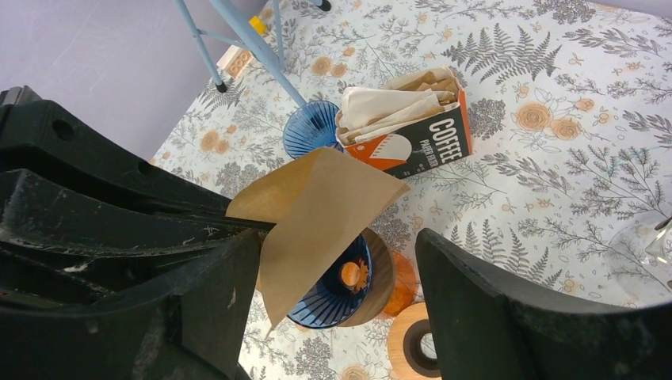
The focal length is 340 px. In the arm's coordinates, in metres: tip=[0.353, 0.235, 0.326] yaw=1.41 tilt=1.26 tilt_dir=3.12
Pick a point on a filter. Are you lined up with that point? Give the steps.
Filter: pixel (325, 212)
Going straight down, the gripper lands at: (340, 237)
Error right in the image ≈ -0.004 m
Error up in the image ≈ 0.011 m
Image right, in the arm's axes = (cos(yaw), sin(yaw)) = (cos(1.41), sin(1.41)) = (0.160, 0.987)
Image up, in the arm's axes = (-sin(yaw), cos(yaw)) = (-0.987, 0.160)
Move = error right · image right + error up · image up = -0.004 · (0.160, 0.987) + 0.011 · (-0.987, 0.160) = (-0.011, -0.002) m
New position = tip + move = (0.353, 0.235) + (-0.011, -0.002) = (0.342, 0.233) m
Length of the move = √((-0.011)² + (-0.002)²) = 0.011 m
Lined up (within 0.02 m)? 0.011 < 0.02, so yes
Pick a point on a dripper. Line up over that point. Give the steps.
Dripper: pixel (342, 292)
Going straight down, the gripper lands at: (340, 237)
Error right in the image ≈ -0.082 m
Error up in the image ≈ -0.006 m
Image right, in the arm's axes = (cos(yaw), sin(yaw)) = (cos(1.41), sin(1.41)) = (0.160, 0.987)
Image up, in the arm's axes = (-sin(yaw), cos(yaw)) = (-0.987, 0.160)
Move = error right · image right + error up · image up = -0.082 · (0.160, 0.987) + (-0.006) · (-0.987, 0.160) = (-0.007, -0.082) m
New position = tip + move = (0.353, 0.235) + (-0.007, -0.082) = (0.346, 0.153) m
Length of the move = √((-0.007)² + (-0.082)²) = 0.082 m
Already lined up (within 0.02 m)? 0.082 ≥ 0.02, so no
